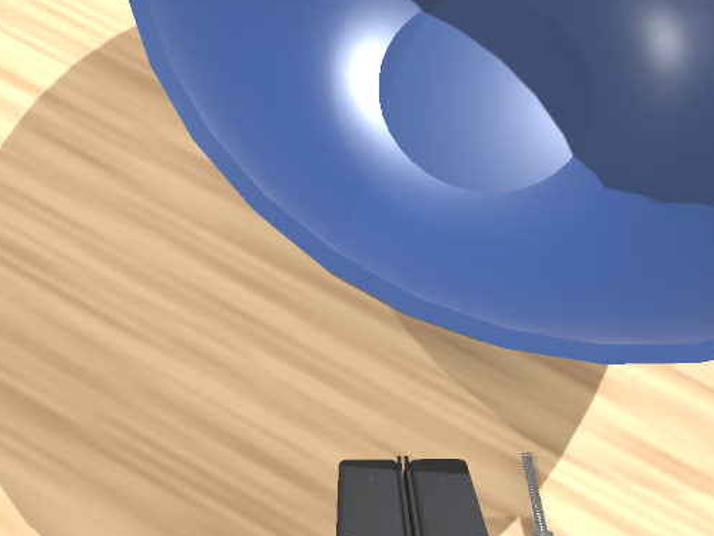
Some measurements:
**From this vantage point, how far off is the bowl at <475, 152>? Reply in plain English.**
From the lens, the bowl at <475, 152> is about 15.7 cm away.

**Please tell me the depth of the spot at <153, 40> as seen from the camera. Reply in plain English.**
The camera is separated from the spot at <153, 40> by 8.4 cm.

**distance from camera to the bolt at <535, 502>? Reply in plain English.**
Measured from the camera, the bolt at <535, 502> is 13.9 cm away.

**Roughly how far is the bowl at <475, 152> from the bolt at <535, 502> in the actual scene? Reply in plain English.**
The straight-line distance between the bowl at <475, 152> and the bolt at <535, 502> is 10.4 cm.

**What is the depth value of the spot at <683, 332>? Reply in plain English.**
The spot at <683, 332> is at a depth of 8.9 cm.

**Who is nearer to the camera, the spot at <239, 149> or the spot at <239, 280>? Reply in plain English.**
Between the spot at <239, 149> and the spot at <239, 280>, the one more in the foreground is the spot at <239, 149>.

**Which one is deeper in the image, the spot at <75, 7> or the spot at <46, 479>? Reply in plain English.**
In this photo, of the spot at <46, 479> and the spot at <75, 7>, the more distant one is the spot at <75, 7>.

